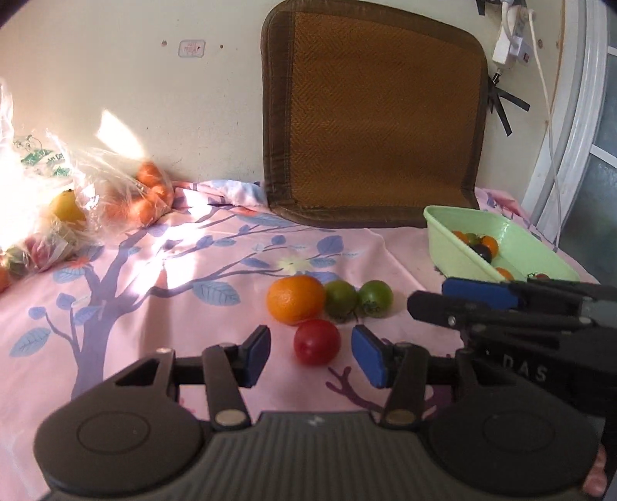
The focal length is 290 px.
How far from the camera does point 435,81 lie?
0.345 m

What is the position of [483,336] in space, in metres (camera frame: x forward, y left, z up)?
(0.117, -0.080, -0.034)

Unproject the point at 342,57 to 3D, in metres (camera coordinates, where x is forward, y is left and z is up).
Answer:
(0.306, -0.036, 0.274)

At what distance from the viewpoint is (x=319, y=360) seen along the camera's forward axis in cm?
16.8

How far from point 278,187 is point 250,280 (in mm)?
199

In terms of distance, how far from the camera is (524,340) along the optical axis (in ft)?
0.332

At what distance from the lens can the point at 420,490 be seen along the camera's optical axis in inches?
1.43

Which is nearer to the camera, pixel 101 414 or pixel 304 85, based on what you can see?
pixel 101 414

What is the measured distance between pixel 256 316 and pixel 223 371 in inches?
4.86

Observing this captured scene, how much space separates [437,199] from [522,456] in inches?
18.87

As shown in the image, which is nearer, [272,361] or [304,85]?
[272,361]

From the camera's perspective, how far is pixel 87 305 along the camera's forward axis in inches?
6.83

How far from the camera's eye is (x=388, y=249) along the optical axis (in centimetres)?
31.4

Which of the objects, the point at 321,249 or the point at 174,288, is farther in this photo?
the point at 321,249

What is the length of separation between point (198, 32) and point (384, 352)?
39.4cm

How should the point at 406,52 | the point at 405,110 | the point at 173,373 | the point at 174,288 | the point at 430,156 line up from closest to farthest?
1. the point at 173,373
2. the point at 174,288
3. the point at 406,52
4. the point at 405,110
5. the point at 430,156

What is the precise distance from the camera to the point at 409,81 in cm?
34.2

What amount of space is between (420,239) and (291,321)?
235 millimetres

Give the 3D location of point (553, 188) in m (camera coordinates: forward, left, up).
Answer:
(0.515, -0.593, 0.192)

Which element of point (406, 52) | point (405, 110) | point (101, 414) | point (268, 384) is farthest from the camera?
point (405, 110)

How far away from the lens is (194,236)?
0.288 m

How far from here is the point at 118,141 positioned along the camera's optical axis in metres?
0.298

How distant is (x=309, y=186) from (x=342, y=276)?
7.63 inches
